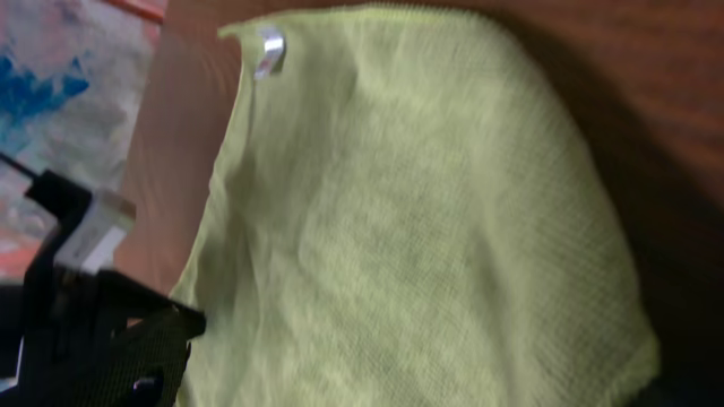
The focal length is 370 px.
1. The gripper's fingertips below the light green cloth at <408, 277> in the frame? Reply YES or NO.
YES
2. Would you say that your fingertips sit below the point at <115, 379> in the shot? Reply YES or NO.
NO
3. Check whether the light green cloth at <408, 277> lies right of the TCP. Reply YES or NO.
YES
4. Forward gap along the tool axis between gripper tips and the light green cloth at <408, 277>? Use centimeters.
4.1
